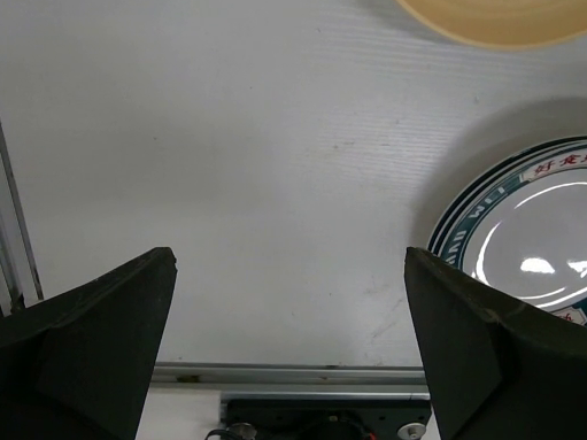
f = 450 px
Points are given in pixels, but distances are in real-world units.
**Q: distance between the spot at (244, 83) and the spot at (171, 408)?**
31.0 centimetres

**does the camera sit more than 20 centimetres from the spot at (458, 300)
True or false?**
false

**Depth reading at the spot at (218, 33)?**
23.8 centimetres

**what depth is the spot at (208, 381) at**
40.4 centimetres

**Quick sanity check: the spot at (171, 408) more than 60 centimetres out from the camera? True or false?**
false

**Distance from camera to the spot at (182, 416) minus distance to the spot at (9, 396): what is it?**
35.5 centimetres

